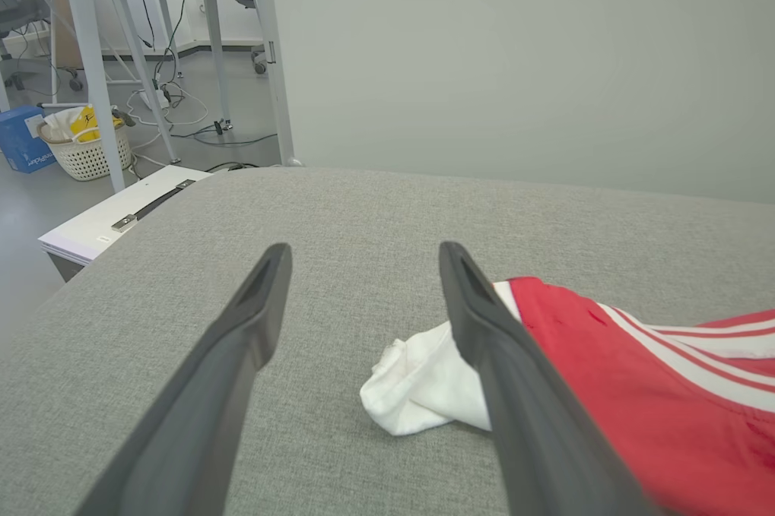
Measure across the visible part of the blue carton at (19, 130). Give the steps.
True size ≈ 22.1 cm
Endpoints: (12, 108), (33, 171)
Size in pixels = √((33 - 12)² + (171 - 108)²) = 66 px
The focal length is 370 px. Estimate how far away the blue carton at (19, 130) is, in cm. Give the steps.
Depth = focal length × true size / size in pixels = 370 × 22.1 / 66 = 123.9 cm
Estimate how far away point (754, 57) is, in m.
0.45
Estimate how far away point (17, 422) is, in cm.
20.3
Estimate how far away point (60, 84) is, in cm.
215.8
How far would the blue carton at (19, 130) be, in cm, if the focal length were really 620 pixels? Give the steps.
Depth = focal length × true size / size in pixels = 620 × 22.1 / 66 = 207.6 cm
